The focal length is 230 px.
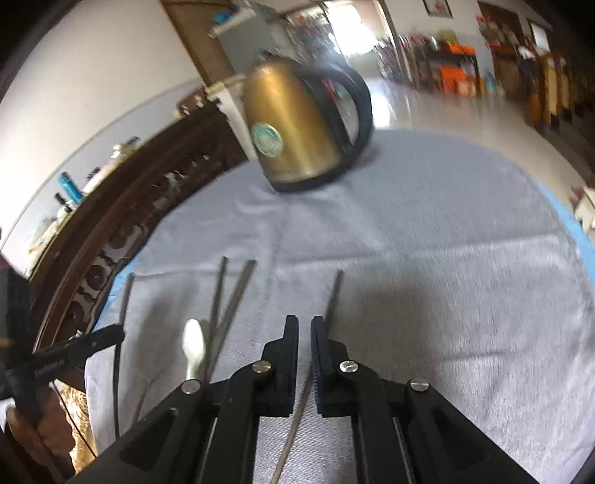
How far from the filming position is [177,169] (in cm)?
56.9

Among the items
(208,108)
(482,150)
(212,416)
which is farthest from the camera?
(208,108)

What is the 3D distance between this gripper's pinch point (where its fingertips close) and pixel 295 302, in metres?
0.102

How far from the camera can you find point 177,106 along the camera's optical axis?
3.591 feet

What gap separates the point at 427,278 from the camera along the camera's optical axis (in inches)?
7.59

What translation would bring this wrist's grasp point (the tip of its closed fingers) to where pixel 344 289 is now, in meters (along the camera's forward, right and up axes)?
(0.090, 0.040, 0.010)

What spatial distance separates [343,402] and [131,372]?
0.340 metres

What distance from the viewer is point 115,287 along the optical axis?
39.5 cm

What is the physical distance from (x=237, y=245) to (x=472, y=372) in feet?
1.057

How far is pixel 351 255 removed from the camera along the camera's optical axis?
24.2 cm

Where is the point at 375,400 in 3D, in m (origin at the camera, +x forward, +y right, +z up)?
(0.065, 0.025, -0.047)

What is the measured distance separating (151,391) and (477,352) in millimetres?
359

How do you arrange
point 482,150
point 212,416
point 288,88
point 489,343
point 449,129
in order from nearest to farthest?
point 212,416 < point 489,343 < point 288,88 < point 482,150 < point 449,129

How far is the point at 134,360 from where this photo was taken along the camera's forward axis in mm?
255

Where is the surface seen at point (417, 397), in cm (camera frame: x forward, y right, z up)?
(6.3, 4.1, -4.7)

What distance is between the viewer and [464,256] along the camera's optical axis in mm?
189

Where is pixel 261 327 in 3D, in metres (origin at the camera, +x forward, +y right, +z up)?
(0.225, -0.041, -0.066)

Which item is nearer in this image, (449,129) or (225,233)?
(225,233)

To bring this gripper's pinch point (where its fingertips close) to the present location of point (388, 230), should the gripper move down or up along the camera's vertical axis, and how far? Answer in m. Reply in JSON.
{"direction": "up", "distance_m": 0.073}

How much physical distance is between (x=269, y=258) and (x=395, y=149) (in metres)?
0.298

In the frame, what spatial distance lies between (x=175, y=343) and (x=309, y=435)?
20.3 cm

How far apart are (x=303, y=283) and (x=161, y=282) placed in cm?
26.9

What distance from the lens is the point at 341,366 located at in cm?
8.3

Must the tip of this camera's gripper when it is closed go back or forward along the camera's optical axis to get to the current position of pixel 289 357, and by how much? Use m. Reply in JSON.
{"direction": "back", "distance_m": 0.039}

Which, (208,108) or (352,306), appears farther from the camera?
(208,108)

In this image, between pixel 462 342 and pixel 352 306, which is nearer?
pixel 462 342

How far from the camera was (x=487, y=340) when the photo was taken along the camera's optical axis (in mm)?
135
